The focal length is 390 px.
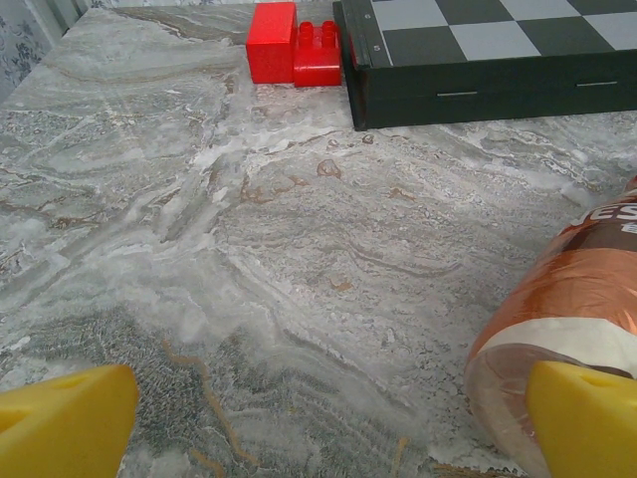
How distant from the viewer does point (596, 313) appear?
0.307 ft

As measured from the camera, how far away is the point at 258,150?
9.07 inches

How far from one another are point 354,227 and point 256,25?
0.549ft

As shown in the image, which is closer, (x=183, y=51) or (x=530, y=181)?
(x=530, y=181)

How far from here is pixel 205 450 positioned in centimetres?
13.5

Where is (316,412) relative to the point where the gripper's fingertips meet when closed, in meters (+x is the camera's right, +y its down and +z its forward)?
(-0.004, 0.028, 0.049)

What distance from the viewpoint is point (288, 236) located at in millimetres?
191

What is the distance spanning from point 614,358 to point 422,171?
0.14 m

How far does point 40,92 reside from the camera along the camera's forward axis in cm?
28.0

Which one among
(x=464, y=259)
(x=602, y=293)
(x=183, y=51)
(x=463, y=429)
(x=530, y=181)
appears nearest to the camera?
(x=602, y=293)

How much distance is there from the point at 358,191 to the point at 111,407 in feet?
0.50

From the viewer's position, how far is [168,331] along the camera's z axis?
0.536ft

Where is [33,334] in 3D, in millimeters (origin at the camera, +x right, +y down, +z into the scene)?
(-124, 40, 165)

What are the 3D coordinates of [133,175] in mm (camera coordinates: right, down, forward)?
(-108, -37, 222)

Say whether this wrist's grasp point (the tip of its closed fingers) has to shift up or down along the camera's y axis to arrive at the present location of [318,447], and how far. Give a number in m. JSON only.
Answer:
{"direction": "down", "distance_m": 0.037}

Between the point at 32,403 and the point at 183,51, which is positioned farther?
the point at 183,51

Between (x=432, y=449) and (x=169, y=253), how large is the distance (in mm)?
140

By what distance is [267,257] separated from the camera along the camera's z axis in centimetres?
18.4

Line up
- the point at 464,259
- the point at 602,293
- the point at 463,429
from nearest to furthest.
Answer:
the point at 602,293
the point at 463,429
the point at 464,259

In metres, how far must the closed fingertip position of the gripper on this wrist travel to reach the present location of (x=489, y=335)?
0.05

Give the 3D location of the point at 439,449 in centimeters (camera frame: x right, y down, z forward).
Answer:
(4.0, 7.2, 13.2)

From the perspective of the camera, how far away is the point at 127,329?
0.540 feet

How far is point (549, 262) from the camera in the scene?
119mm

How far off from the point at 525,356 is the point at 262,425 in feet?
0.30

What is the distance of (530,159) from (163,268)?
0.20 m

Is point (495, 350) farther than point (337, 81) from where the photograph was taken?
No

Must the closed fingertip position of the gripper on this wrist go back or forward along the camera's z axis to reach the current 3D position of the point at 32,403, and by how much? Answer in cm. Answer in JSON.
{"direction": "back", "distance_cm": 2.2}
